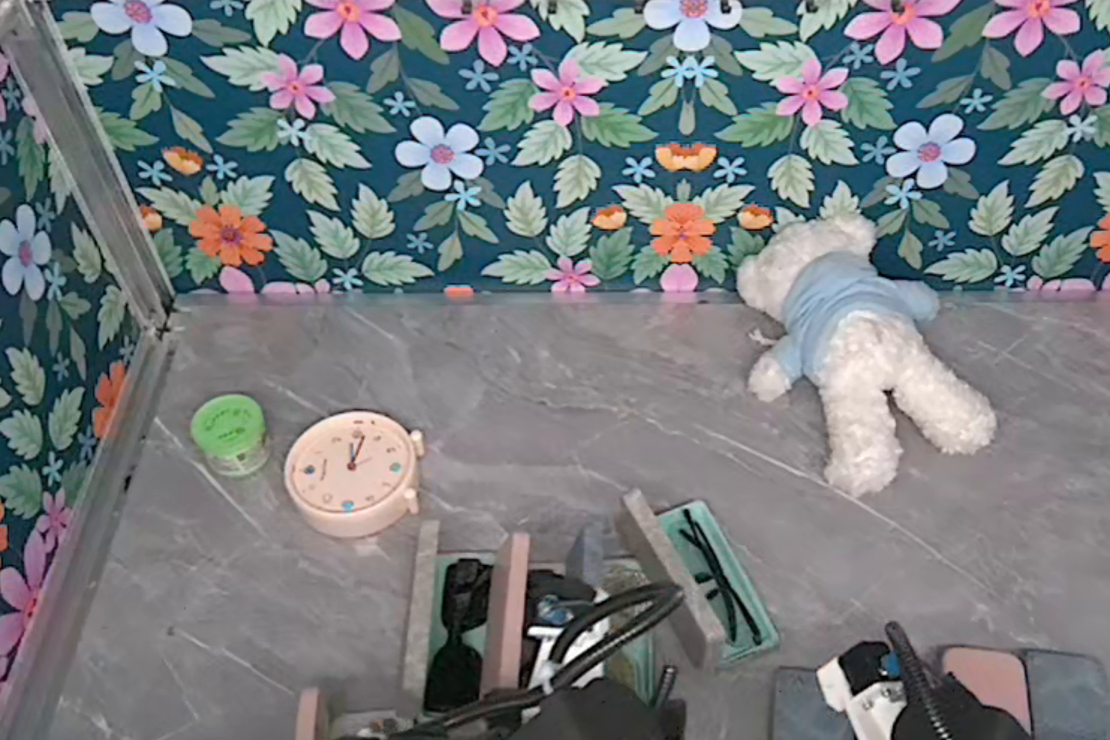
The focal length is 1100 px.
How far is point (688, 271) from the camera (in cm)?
123.2
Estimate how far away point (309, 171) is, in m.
1.13
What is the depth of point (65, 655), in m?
0.98
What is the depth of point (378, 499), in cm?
102.4
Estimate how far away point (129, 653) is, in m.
0.96
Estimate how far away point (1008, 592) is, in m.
1.00
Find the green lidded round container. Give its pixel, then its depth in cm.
(229, 430), 105.1 cm
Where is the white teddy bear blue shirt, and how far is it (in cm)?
(838, 315), 108.2 cm
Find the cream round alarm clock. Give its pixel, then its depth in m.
(351, 472), 1.047 m
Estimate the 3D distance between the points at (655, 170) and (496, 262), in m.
0.22
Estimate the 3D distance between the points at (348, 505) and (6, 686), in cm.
34.2
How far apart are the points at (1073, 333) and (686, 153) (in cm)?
46.9
